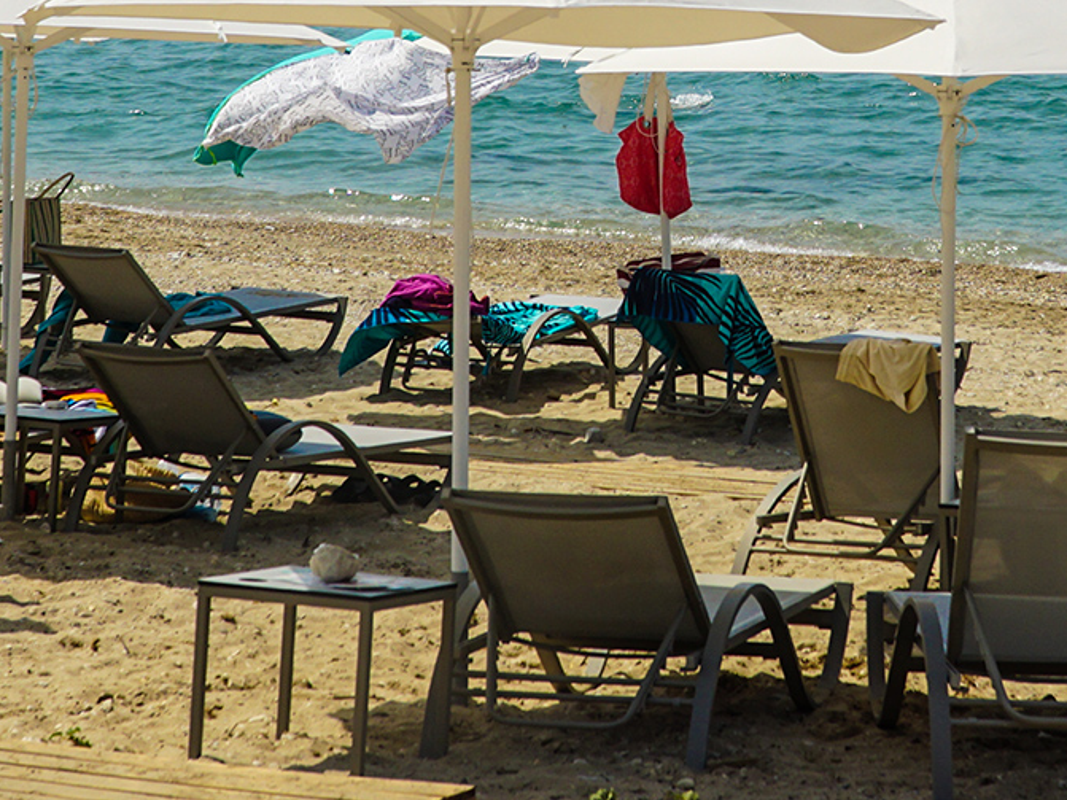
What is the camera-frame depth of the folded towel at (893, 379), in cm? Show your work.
Opposite edges: (840, 353), (927, 388)
True size across the line of sight ≈ 29.2 cm
Size in pixels = √((927 − 840)² + (388 − 353)²) = 94 px
Focal length ≈ 3690 px
Distance = focal length × true size ÷ size in pixels = 3690 × 29.2 ÷ 94 = 1146.3 cm
